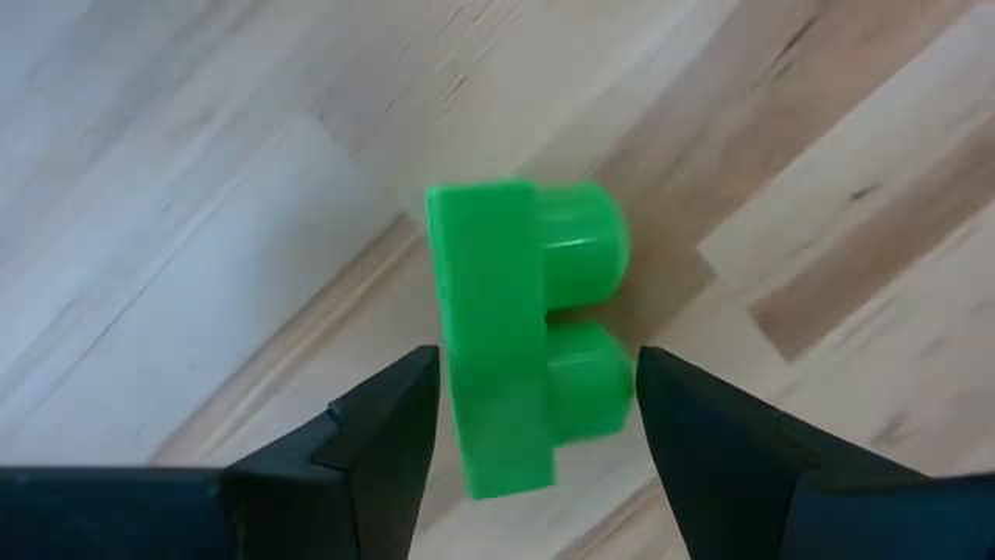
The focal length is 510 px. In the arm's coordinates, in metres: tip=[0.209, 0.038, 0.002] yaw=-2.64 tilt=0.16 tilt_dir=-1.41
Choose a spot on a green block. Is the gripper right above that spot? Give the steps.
Green block: at (521, 336)
Spot straight below the gripper: (548, 372)
Offset right in the picture ≈ -0.005 m
Offset up in the picture ≈ 0.011 m
Picture right, in the arm's axes = (cos(yaw), sin(yaw)) = (cos(-2.64), sin(-2.64)) = (-0.877, -0.481)
Picture up, in the arm's axes = (-sin(yaw), cos(yaw)) = (0.481, -0.877)
Move = offset right × picture right + offset up × picture up = -0.005 × (-0.877, -0.481) + 0.011 × (0.481, -0.877) = (0.010, -0.007) m
New position = tip + move = (0.209, 0.038) + (0.010, -0.007) = (0.219, 0.031) m
Distance to move = √(0.010² + (-0.007)²) = 0.012 m
Lined up (within 0.02 m)? 0.012 < 0.02, so yes
